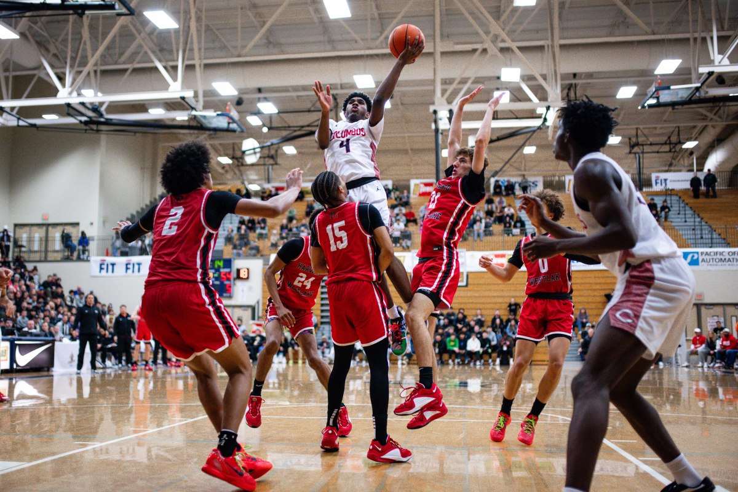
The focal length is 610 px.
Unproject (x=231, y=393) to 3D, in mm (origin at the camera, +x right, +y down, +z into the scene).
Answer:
(-820, 882, 3650)

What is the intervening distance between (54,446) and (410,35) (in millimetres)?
4300

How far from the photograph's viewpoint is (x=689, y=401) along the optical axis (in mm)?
8594

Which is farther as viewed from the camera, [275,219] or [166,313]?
[275,219]

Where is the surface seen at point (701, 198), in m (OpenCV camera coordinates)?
(15.69, -2.25, 28.89)

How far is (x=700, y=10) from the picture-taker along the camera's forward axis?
16.9m

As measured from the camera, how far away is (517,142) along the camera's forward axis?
31422 mm

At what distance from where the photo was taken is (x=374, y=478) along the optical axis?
12.0ft

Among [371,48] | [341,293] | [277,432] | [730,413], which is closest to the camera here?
[341,293]

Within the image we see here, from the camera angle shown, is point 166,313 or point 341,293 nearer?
point 166,313

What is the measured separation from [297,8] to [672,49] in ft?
40.8

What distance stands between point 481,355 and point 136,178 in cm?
1968

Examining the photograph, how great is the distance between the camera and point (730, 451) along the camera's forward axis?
456 cm

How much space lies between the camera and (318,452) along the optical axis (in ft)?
14.7

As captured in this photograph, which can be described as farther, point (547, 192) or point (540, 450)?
point (547, 192)

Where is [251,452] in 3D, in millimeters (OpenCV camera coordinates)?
(-867, 1520, 4508)

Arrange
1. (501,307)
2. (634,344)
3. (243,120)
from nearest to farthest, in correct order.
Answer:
(634,344) → (501,307) → (243,120)

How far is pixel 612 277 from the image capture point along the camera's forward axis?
975 inches

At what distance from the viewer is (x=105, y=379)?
13.4 m

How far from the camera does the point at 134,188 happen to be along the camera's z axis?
3075cm

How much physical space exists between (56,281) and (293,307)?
20.3m

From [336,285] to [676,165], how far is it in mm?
35878

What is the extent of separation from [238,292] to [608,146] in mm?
20495
